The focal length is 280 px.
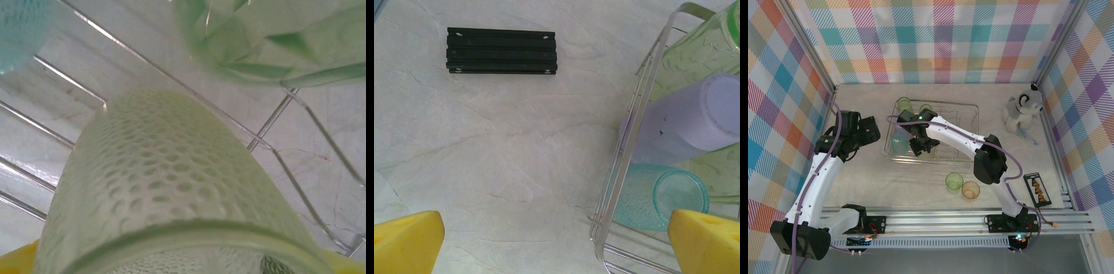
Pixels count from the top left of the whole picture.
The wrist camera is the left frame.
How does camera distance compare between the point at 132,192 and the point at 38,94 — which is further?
the point at 38,94

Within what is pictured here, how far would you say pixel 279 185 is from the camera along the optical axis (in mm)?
204

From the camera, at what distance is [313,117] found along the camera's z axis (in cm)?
19.4

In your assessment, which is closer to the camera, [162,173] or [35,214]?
[162,173]

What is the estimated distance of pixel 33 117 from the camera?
0.17 m

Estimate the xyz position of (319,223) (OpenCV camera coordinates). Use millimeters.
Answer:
(104, 66, 217)

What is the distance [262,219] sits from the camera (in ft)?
0.20

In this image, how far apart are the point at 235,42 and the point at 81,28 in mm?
90

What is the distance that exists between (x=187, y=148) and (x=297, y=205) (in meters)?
0.17

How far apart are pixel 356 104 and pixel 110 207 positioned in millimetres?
193

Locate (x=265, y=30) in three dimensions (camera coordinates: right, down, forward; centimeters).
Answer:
(5.0, -6.4, 17.5)

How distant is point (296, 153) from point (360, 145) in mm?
48

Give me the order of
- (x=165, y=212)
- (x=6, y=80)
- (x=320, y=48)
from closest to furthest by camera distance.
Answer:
1. (x=165, y=212)
2. (x=6, y=80)
3. (x=320, y=48)

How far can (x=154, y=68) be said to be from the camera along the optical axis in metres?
0.17

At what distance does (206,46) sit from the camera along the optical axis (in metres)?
0.17

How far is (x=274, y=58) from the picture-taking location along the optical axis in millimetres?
180

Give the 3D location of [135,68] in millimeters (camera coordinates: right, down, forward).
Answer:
(-28, -41, 169)

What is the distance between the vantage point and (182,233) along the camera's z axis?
0.172 feet

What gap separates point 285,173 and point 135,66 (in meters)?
0.13

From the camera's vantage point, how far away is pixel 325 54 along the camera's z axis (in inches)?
7.23

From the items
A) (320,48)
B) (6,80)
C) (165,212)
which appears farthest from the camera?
(320,48)

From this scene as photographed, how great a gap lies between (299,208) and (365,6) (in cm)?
13.8

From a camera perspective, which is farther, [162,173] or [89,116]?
[89,116]
